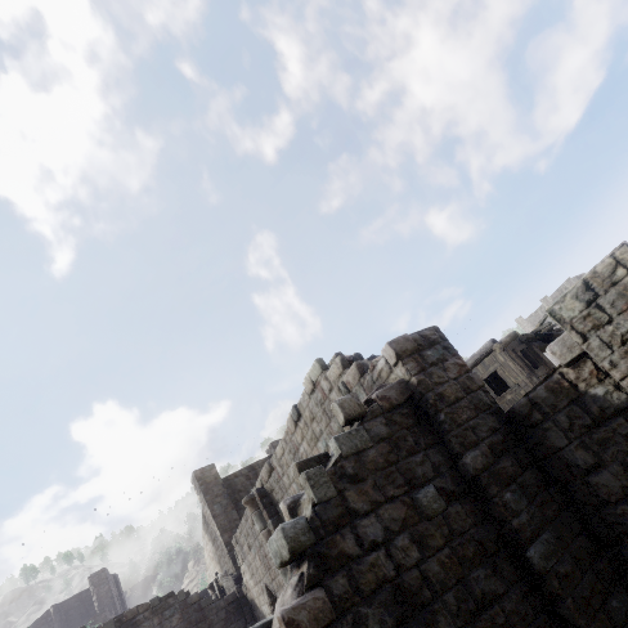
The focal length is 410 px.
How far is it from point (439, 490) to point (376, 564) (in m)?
1.47

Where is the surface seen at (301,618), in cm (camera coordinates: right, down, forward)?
(-12, 335, 430)

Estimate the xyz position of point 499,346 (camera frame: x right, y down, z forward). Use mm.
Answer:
(7590, 1412, 16133)

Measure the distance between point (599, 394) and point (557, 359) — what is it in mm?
722

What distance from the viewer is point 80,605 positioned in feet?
137

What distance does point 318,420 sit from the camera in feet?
33.3

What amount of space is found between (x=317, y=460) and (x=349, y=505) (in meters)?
0.98

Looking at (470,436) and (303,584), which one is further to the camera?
(470,436)

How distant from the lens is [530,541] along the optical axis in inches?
207

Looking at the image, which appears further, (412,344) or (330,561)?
(412,344)

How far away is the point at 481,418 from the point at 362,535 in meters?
2.80

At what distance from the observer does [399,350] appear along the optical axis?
6.97 metres

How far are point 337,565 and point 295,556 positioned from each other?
21.2 inches

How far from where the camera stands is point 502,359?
16.1 meters

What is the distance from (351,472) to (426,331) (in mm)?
3123

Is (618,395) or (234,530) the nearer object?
(618,395)

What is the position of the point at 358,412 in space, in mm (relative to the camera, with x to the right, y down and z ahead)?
(705, 1555, 6233)

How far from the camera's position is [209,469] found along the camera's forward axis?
2438cm

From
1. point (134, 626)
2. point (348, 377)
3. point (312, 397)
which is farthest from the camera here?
point (134, 626)

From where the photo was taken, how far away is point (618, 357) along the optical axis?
16.7ft

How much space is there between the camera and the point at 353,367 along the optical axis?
8.55 m

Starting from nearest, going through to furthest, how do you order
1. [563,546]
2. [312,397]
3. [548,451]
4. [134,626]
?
[563,546] → [548,451] → [312,397] → [134,626]

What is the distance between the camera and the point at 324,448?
10.1 meters
